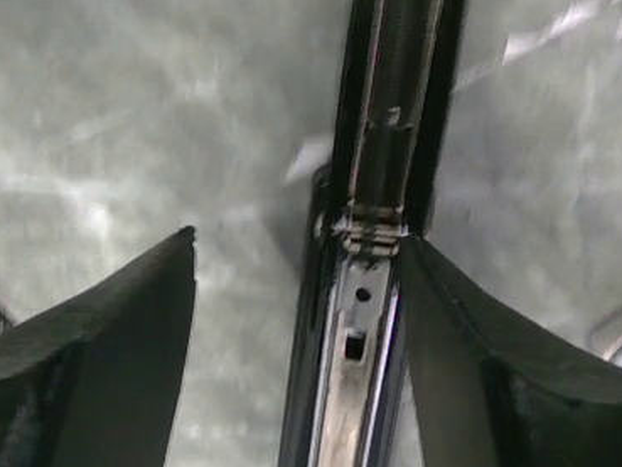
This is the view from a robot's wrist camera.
Weighing the surface at (112, 351) against the surface at (9, 137) for camera distance, the nearer is the surface at (112, 351).
The real-world distance between the surface at (255, 145) and the surface at (112, 351) is approximately 9.0 cm.
The distance between the lens and the surface at (246, 376) is 21.4 cm.
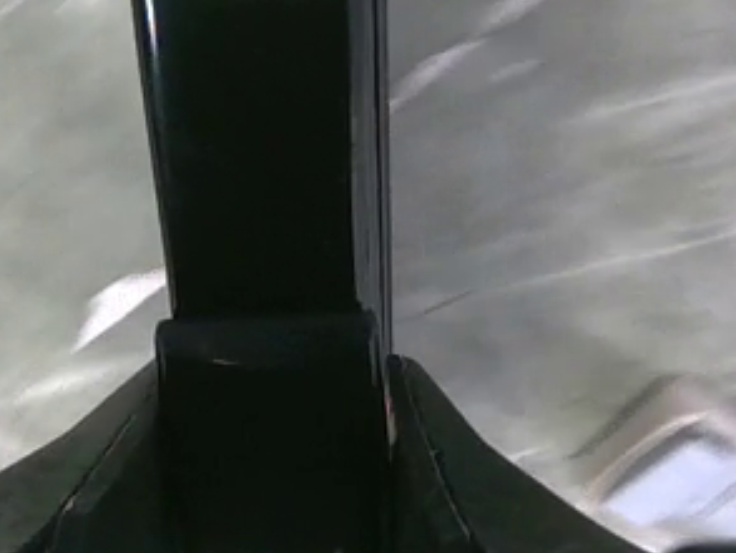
Weighing the surface at (109, 46) against the surface at (254, 431) for camera distance, the nearer is the surface at (254, 431).
The real-world distance between the surface at (265, 134) and the surface at (247, 91) is approximately 0.5 cm.
The distance between the lens and the surface at (79, 232) is 16.6 cm.
